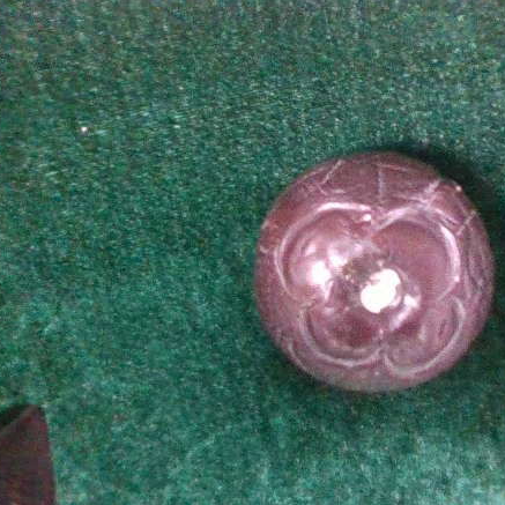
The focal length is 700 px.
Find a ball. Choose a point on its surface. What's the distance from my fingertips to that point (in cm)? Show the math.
Where the fingertips would meet: pixel (323, 450), depth ≈ 12.4 cm
Ball: pixel (374, 274), depth ≈ 15.2 cm
Forward = object depth − fingertip depth = 15.2 − 12.4 = 2.8 cm
Right of the fingertips ≈ 1.2 cm
Down from the fingertips ≈ -3.1 cm
Straight-line distance = √(forward² + right² + down²) = √(2.8² + 1.2² + (-3.1)²) = 4.3 cm
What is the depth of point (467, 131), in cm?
19.7
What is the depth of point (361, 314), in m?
0.155
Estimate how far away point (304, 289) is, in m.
0.156
